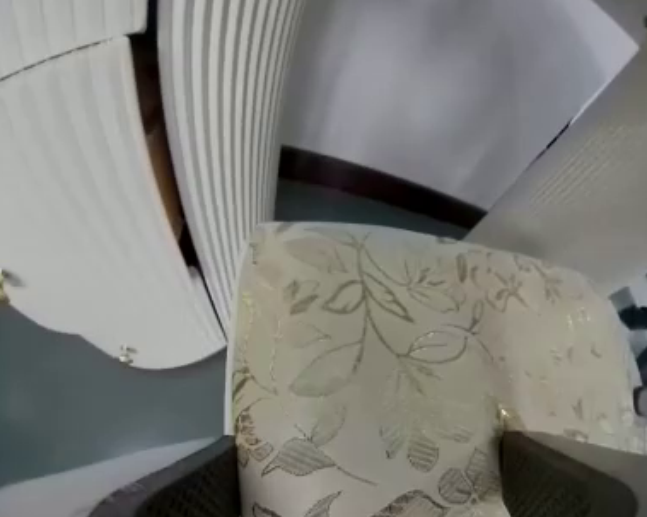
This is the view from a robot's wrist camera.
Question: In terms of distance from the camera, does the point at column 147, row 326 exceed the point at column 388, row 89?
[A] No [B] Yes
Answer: [A] No

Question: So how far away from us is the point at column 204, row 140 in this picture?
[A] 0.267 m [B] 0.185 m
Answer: [B] 0.185 m

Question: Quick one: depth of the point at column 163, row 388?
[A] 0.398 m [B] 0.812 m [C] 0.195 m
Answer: [A] 0.398 m

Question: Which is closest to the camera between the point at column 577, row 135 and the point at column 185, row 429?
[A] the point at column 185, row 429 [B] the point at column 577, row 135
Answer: [B] the point at column 577, row 135

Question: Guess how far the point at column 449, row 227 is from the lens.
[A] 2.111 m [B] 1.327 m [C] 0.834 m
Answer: [C] 0.834 m

